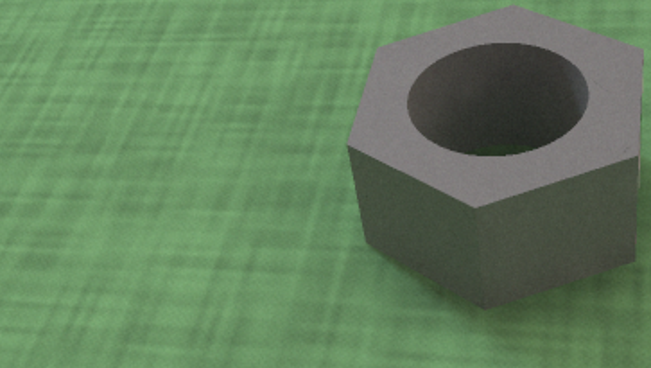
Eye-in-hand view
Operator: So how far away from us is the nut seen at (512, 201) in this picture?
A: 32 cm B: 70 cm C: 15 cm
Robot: C
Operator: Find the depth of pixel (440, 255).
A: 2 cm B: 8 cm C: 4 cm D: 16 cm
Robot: D
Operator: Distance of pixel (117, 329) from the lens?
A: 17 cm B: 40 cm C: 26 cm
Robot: A
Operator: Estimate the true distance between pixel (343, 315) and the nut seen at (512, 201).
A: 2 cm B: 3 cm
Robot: B
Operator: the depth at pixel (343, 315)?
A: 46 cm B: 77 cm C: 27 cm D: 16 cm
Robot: D
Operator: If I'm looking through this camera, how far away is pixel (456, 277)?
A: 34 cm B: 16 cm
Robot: B
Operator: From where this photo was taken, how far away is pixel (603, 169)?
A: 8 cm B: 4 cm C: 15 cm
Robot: C
